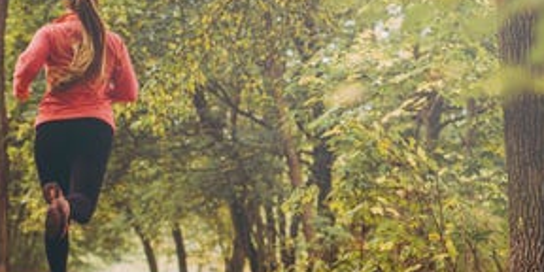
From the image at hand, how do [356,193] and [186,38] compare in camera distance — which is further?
[186,38]

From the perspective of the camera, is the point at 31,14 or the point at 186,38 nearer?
the point at 186,38

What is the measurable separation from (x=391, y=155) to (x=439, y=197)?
548 mm

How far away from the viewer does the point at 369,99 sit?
37.0 feet

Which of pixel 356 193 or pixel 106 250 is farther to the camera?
pixel 106 250

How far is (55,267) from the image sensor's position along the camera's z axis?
5.53 meters

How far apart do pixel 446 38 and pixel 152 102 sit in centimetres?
410

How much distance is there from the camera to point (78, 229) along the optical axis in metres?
29.7

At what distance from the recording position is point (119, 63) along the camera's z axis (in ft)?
19.1

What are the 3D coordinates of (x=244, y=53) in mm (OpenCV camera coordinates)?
(-289, -892, 9017)

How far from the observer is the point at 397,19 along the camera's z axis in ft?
46.3

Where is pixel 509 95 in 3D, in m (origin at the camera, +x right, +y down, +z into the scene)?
(1.86, -0.32, 6.35)

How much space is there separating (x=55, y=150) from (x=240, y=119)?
59.7 ft

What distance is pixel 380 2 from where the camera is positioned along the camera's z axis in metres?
10.8

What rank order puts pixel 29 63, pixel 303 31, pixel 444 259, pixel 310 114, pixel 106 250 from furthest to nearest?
1. pixel 106 250
2. pixel 310 114
3. pixel 303 31
4. pixel 444 259
5. pixel 29 63

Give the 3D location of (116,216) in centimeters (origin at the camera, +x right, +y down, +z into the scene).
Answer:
(-507, 263, 2797)

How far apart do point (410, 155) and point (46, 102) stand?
312 centimetres

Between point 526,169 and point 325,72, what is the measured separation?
256 inches

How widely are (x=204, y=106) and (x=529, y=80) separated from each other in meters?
16.4

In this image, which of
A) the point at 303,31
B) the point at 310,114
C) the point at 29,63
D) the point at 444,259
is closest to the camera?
the point at 29,63

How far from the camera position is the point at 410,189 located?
7.20 m

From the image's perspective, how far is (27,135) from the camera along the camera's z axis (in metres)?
18.3

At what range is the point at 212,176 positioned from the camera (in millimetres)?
21293
